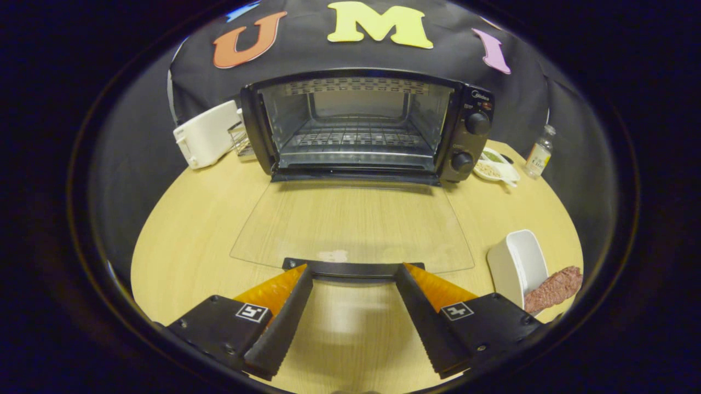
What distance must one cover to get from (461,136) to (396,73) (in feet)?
0.451

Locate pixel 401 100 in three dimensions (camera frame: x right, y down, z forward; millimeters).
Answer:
(112, -276, 354)

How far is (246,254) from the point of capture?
0.189 meters

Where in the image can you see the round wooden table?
(181,235)

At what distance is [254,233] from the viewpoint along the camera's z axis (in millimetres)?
215

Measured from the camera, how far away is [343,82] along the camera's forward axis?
0.784 feet

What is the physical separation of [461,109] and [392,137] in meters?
0.176

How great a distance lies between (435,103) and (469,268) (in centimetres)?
28.7

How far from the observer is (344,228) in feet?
0.744

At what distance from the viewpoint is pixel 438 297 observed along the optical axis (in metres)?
0.086

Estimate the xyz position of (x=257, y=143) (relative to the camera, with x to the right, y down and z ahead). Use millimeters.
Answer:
(-150, -99, 228)

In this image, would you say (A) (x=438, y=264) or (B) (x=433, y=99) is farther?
(B) (x=433, y=99)

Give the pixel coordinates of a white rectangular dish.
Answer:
[517,265]

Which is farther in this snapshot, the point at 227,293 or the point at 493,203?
the point at 493,203

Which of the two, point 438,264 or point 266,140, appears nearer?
point 438,264

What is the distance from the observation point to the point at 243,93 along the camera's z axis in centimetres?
16.0

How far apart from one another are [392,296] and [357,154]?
0.240 m

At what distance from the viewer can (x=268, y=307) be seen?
0.244 ft

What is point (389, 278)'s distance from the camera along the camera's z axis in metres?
0.164
